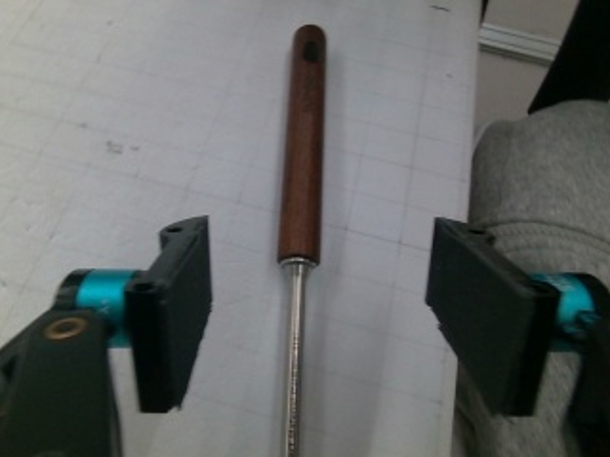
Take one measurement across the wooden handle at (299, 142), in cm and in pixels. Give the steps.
Real span ~ 1.5 cm
Endpoints: (287, 142), (321, 144)
Apparent span = sqrt((321 - 287)**2 + (144 - 142)**2) = 34 px
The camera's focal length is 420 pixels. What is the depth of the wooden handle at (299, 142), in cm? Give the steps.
Depth = focal length * real span / apparent span = 420 * 1.5 / 34 = 18.5 cm
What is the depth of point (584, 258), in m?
0.19
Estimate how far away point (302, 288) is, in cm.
16.4
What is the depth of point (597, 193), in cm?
22.2
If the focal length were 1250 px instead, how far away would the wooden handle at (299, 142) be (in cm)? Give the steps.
Depth = focal length * real span / apparent span = 1250 * 1.5 / 34 = 55.1 cm
